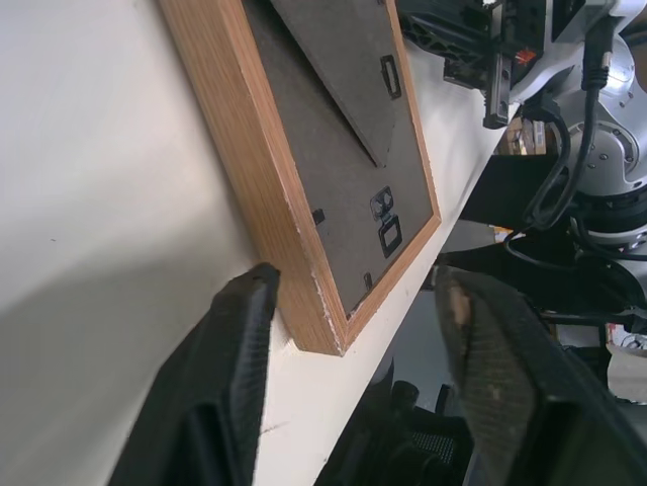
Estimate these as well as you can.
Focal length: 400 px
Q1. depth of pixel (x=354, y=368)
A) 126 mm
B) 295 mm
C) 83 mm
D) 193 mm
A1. D)

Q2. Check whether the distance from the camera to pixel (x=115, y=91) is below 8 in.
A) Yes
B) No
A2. A)

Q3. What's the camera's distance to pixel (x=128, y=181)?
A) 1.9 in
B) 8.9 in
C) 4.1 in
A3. C)

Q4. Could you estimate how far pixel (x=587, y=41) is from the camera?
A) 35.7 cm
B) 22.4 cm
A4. B)

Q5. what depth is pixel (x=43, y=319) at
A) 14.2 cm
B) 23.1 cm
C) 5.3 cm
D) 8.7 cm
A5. D)

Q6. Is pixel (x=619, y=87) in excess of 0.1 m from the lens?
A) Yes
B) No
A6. A)

